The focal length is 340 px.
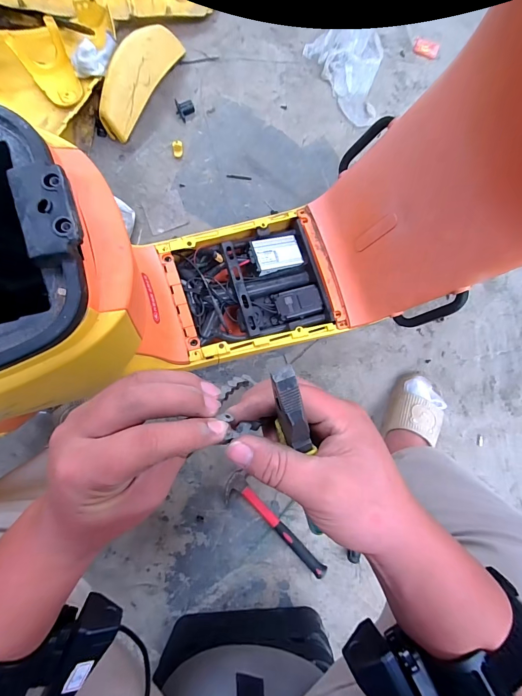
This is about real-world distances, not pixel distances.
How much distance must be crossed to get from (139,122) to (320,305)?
27.08 inches

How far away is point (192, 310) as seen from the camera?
645 mm

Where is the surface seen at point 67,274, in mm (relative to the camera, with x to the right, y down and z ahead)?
(-163, -62, 285)

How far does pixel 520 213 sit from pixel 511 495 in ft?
2.131

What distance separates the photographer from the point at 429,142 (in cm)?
47.2

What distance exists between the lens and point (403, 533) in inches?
7.75

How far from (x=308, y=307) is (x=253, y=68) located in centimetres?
71.7

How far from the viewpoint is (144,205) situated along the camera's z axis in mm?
854

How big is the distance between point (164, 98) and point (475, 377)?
105.8 cm

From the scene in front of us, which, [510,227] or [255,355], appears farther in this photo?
[255,355]

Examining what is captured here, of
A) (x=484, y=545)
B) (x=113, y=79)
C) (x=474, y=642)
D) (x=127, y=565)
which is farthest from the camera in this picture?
(x=113, y=79)

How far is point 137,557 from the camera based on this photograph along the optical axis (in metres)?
0.721

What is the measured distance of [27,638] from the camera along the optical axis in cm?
21.5

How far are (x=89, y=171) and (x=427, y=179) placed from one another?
0.446 m

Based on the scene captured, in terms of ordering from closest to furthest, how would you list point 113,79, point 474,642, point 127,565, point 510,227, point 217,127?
point 474,642 < point 510,227 < point 127,565 < point 113,79 < point 217,127

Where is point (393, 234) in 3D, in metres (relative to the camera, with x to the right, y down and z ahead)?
(0.222, -0.191, 0.568)

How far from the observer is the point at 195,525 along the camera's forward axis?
2.436ft

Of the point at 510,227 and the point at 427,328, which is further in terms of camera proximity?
the point at 427,328

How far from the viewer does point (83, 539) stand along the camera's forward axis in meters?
0.206

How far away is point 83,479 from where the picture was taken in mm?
175

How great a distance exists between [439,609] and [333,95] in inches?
43.00

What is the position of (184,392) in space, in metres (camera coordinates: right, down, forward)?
(-0.044, 0.026, 0.197)

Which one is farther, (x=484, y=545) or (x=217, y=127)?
(x=217, y=127)
